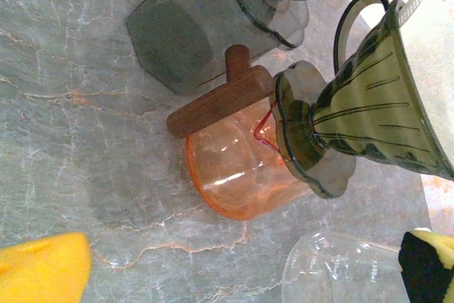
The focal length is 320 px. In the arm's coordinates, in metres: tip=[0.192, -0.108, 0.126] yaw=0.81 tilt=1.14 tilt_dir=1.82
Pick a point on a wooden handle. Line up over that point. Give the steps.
Wooden handle: at (220, 103)
Where the gripper would land: (77, 259)
Gap right in the image ≈ 0.043 m
Gap up in the image ≈ 0.091 m
Image right, in the arm's axes = (cos(yaw), sin(yaw)) = (cos(0.81), sin(0.81)) = (0.689, 0.724)
Image up, in the arm's axes = (-sin(yaw), cos(yaw)) = (-0.724, 0.689)
Move = gap right * image right + gap up * image up = 0.043 * (0.689, 0.724) + 0.091 * (-0.724, 0.689) = (-0.036, 0.094) m
New position = tip + move = (0.192, -0.108) + (-0.036, 0.094) = (0.156, -0.014) m
Distance to move = sqrt((-0.036)^2 + 0.094^2) = 0.101 m
Lined up before moving (within 0.02 m)? 0.101 >= 0.02, so no
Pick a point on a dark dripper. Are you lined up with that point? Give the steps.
Dark dripper: at (372, 107)
Where the gripper would land: (77, 259)
Gap right in the image ≈ 0.071 m
Gap up in the image ≈ 0.069 m
Image right, in the arm's axes = (cos(yaw), sin(yaw)) = (cos(0.81), sin(0.81)) = (0.689, 0.724)
Image up, in the arm's axes = (-sin(yaw), cos(yaw)) = (-0.724, 0.689)
Move = gap right * image right + gap up * image up = 0.071 * (0.689, 0.724) + 0.069 * (-0.724, 0.689) = (-0.001, 0.099) m
New position = tip + move = (0.192, -0.108) + (-0.001, 0.099) = (0.191, -0.009) m
Distance to move = sqrt((-0.001)^2 + 0.099^2) = 0.099 m
Lined up (within 0.02 m)? 0.099 >= 0.02, so no
